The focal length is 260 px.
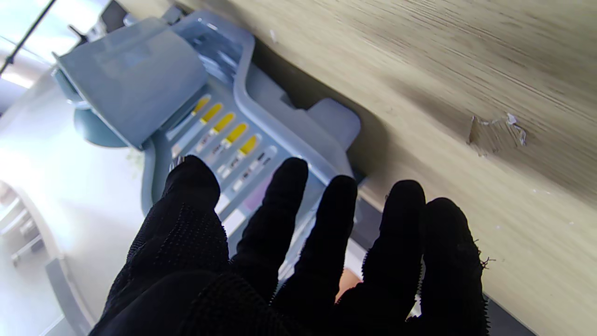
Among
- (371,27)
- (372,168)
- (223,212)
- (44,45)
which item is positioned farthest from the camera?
(44,45)

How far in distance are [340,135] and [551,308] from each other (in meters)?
0.318

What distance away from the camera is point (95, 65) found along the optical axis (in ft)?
0.733

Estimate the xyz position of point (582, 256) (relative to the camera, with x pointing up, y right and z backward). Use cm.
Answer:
(-5.4, 18.8, -16.0)

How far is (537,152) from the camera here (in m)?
0.119

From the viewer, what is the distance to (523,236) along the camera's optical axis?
19.6cm

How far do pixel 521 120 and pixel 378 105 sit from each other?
0.304 ft

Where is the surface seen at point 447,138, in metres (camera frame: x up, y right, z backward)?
(0.023, 0.101, -0.163)

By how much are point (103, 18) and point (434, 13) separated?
145.3cm

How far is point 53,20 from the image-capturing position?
4.045 feet

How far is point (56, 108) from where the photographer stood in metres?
0.917

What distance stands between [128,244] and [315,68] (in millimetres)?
807

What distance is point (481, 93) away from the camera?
0.115 meters

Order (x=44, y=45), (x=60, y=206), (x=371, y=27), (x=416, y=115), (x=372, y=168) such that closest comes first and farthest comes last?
(x=371, y=27), (x=416, y=115), (x=372, y=168), (x=60, y=206), (x=44, y=45)

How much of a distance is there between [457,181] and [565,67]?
0.132m

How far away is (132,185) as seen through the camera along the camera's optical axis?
2.717ft

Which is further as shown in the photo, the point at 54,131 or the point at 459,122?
the point at 54,131

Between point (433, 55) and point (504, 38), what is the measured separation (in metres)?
0.031

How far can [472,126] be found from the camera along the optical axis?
5.41 inches

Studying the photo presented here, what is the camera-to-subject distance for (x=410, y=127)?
7.29 inches

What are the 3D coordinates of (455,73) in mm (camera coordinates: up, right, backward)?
(46, 76, -117)

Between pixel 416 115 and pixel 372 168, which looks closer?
pixel 416 115

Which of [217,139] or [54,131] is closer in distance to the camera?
[217,139]
